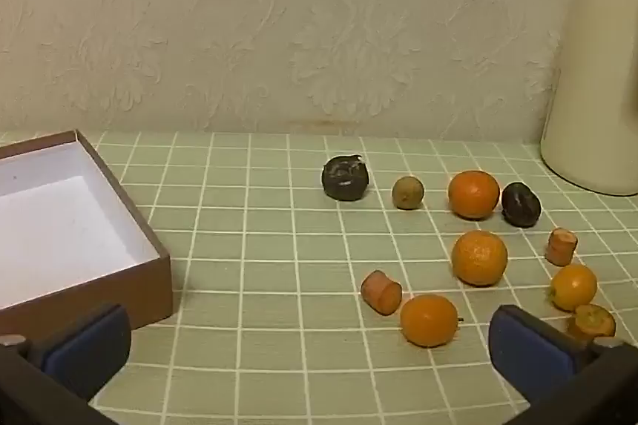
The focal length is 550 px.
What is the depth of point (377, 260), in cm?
39.0
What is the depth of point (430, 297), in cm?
31.5
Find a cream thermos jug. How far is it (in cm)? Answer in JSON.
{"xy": [620, 61], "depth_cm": 44.0}
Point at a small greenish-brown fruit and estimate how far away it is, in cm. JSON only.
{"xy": [406, 191], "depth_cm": 44.2}
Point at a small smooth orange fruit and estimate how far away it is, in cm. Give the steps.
Pixel: (480, 255)
Edges: (470, 284), (488, 231)
Apparent size = √((488 − 470)² + (284 − 231)²) = 56 px
Physical size ≈ 3.8 cm
Distance from the camera = focal length × physical size / apparent size = 550 × 3.8 / 56 = 37.3 cm
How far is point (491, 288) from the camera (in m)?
0.37
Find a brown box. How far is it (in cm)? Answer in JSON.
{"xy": [18, 238], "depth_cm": 37.3}
